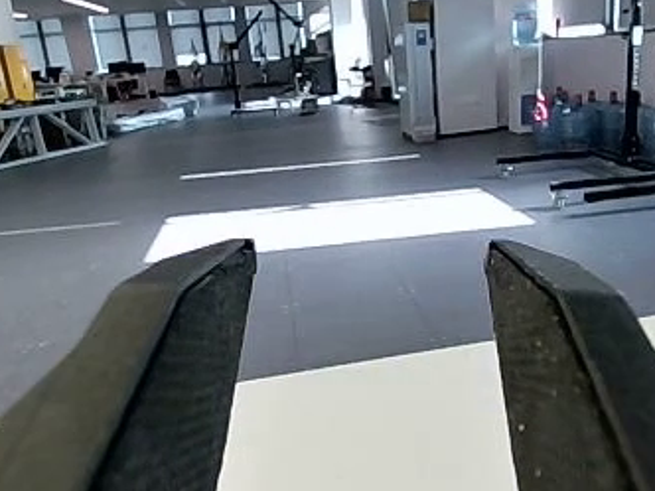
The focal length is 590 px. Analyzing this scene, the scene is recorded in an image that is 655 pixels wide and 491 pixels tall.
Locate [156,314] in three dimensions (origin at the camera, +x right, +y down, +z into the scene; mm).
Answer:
(-19, 8, 70)

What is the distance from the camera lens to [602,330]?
0.07m

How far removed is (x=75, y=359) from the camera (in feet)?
0.22

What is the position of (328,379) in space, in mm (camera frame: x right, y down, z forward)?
(2, 106, 487)

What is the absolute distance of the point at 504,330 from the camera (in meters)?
0.09

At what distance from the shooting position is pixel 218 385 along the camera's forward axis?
80 mm

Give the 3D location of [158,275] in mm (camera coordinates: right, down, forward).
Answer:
(-22, 4, 80)

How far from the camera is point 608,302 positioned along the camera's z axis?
7.0 centimetres

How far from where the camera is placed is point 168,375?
2.64 inches

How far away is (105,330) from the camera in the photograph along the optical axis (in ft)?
0.23

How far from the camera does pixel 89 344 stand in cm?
6.8

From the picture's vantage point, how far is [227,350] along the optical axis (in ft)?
0.27
